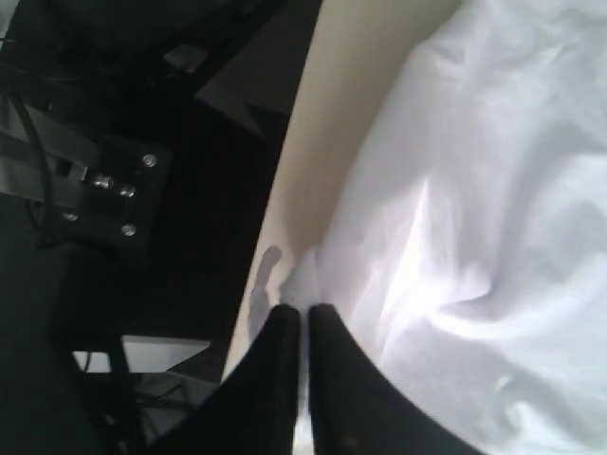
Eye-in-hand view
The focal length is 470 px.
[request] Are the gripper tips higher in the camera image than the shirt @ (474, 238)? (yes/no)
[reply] No.
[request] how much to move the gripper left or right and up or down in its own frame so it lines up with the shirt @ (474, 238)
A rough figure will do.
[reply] It's 12 cm right and 6 cm down in the gripper's frame.
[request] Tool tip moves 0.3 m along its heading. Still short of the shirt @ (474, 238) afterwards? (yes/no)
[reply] no
